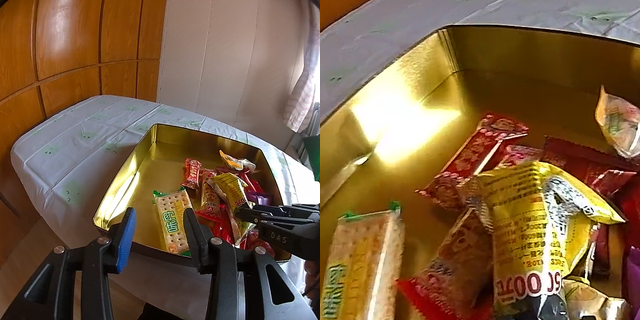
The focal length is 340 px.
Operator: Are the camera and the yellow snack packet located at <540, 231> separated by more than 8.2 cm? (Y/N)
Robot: Y
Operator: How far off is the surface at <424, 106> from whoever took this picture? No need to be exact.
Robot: 30 cm
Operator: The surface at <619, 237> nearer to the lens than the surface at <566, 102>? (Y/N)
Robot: Y
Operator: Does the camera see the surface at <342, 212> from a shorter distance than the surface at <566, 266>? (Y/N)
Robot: N
